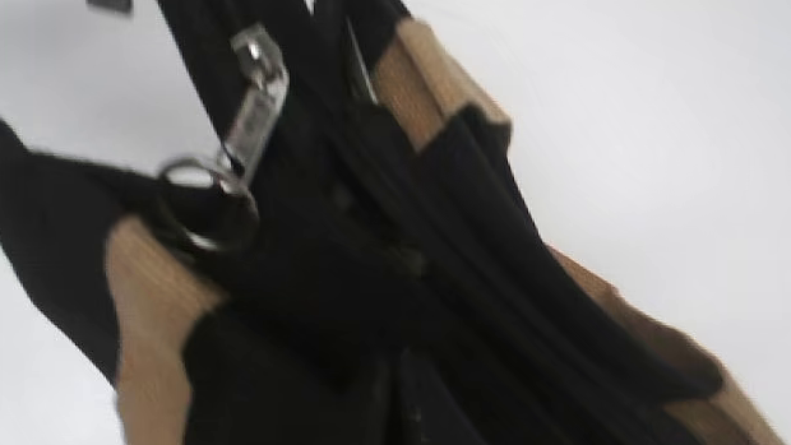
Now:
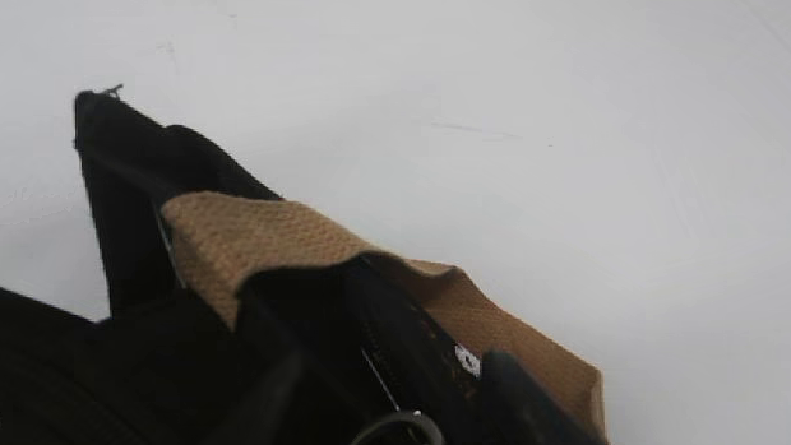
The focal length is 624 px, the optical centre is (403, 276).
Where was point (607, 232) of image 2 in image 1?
[597, 137]
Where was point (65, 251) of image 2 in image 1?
[47, 78]
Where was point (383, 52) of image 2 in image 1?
out of view
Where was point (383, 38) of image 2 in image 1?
out of view
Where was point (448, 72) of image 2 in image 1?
out of view
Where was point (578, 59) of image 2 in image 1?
out of view
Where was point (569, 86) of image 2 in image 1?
out of view
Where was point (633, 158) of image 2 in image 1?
[629, 68]
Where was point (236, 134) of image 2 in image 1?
out of view
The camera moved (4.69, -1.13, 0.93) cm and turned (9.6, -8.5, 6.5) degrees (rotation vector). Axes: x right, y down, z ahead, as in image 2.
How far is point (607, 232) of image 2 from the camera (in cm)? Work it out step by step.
Same point in image 1: (597, 137)
Lens distortion: small
Without the rotation = (597, 137) rotated by (-9.6, 8.5, -6.5) degrees = (685, 212)
Parallax in x = 685 - 607 = 78 px
Pixels from centre = 685 - 403 = 282 px
Depth = (focal length · move right - pixels from centre · move ahead) / parallax = (624 · 4.69 - 282 · 0.93) / 78 = (2926.56 - 262.26) / 78 = 2664.3 / 78 = 34.2 cm
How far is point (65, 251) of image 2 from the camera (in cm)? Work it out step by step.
Same point in image 1: (47, 78)
Lens distortion: small
Without the rotation = (47, 78) rotated by (-9.6, 8.5, -6.5) degrees = (158, 230)
Parallax in x = 158 - 65 = 93 px
Pixels from centre = 158 - 403 = -245 px
Depth = (focal length · move right - pixels from centre · move ahead) / parallax = (624 · 4.69 - (-245) · 0.93) / 93 = (2926.56 - (-227.85)) / 93 = 3154.41 / 93 = 33.9 cm
